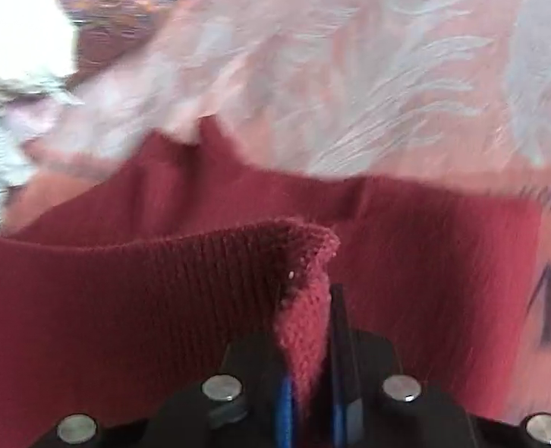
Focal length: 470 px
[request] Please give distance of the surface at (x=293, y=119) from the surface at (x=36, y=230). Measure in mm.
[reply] ~285 mm
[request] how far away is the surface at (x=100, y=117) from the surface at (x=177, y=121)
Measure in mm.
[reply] ~144 mm
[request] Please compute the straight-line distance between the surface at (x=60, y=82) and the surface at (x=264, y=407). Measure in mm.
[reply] ~453 mm
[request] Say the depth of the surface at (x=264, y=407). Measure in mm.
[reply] ~78 mm
